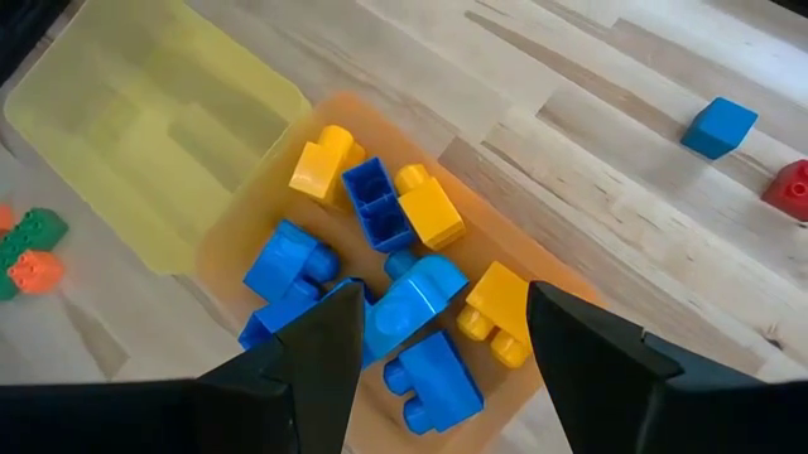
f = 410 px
(1) For the quickest grab of the red block @ (787, 193), should the gripper parked at the left or right edge of the picture be used?
Solution: right
(2) Which way, right or left, should the view swing so the shot moves off the red block @ (787, 193) and onto the tiny blue block @ (392, 237)?
Solution: left
